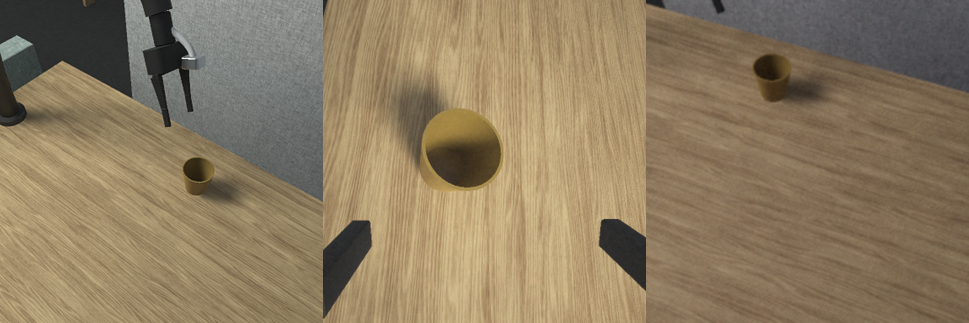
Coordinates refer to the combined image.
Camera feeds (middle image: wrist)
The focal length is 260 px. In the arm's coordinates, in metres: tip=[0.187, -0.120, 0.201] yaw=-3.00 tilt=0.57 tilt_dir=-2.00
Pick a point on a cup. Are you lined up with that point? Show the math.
Cup: at (460, 152)
Spot straight below the gripper: (415, 235)
Error right in the image ≈ 0.048 m
Error up in the image ≈ 0.093 m
Image right, in the arm's axes = (cos(yaw), sin(yaw)) = (cos(-3.00), sin(-3.00)) = (-0.990, -0.141)
Image up, in the arm's axes = (-sin(yaw), cos(yaw)) = (0.141, -0.990)
Move = error right × image right + error up × image up = 0.048 × (-0.990, -0.141) + 0.093 × (0.141, -0.990) = (-0.034, -0.099) m
New position = tip + move = (0.187, -0.120) + (-0.034, -0.099) = (0.153, -0.219) m
Distance to move = √((-0.034)² + (-0.099)²) = 0.105 m
Lined up (within 0.02 m)? 0.105 ≥ 0.02, so no
